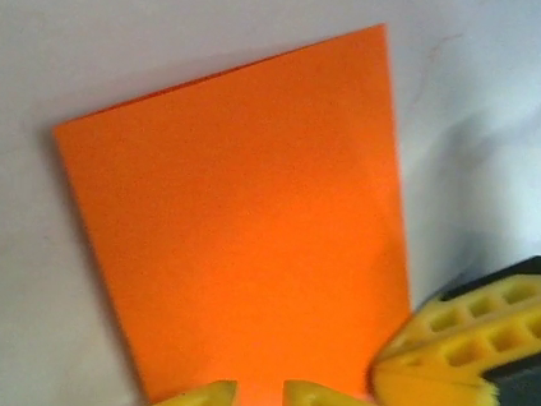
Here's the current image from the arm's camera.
From the lens, the surface at x=95, y=344 is about 91 millimetres away.
From the lens, the surface at x=398, y=384 is about 150 millimetres away.
From the lens, the surface at x=32, y=290 is about 82 millimetres away.
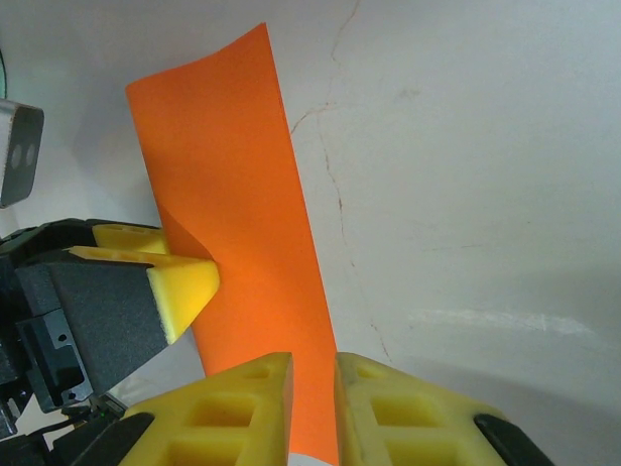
From the lens, the surface at x=130, y=119 is about 245 millimetres away.
From the lens, the surface at x=560, y=323 is about 103 millimetres away.
From the lens, the surface at x=224, y=320 is about 222 millimetres away.
